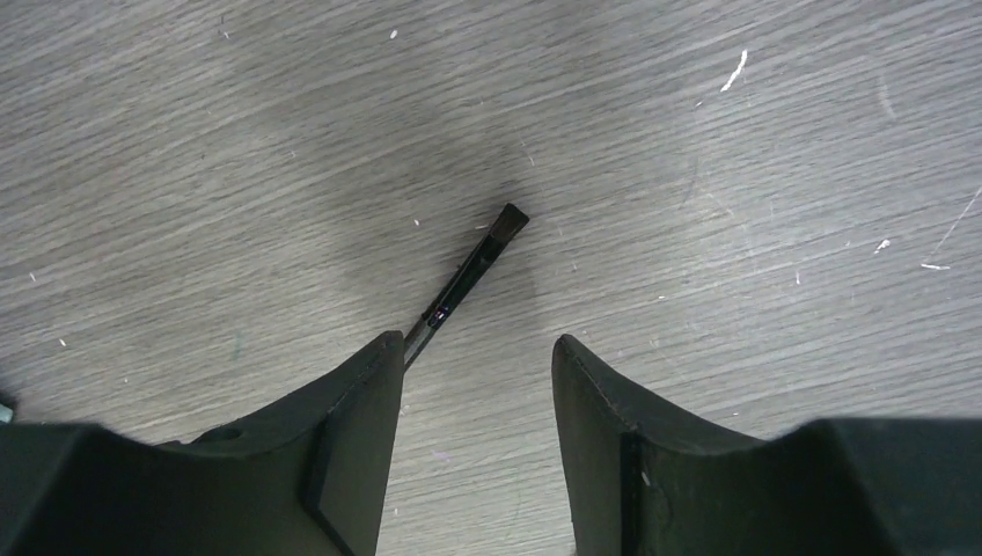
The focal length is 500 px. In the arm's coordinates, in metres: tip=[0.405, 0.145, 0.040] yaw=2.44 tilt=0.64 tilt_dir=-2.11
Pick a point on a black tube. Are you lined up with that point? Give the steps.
Black tube: at (513, 219)
Going straight down, the gripper lands at: (484, 317)
Error right in the picture ≈ 0.010 m
Error up in the picture ≈ 0.035 m
Picture right, in the arm's axes = (cos(yaw), sin(yaw)) = (cos(2.44), sin(2.44)) = (-0.764, 0.645)
Picture up, in the arm's axes = (-sin(yaw), cos(yaw)) = (-0.645, -0.764)
Move = error right · picture right + error up · picture up = 0.010 · (-0.764, 0.645) + 0.035 · (-0.645, -0.764) = (-0.030, -0.020) m
Target = tip + move = (0.405, 0.145) + (-0.030, -0.020) = (0.375, 0.125) m
Length of the move = √((-0.030)² + (-0.020)²) = 0.036 m
Lined up (within 0.02 m)? 0.036 ≥ 0.02, so no
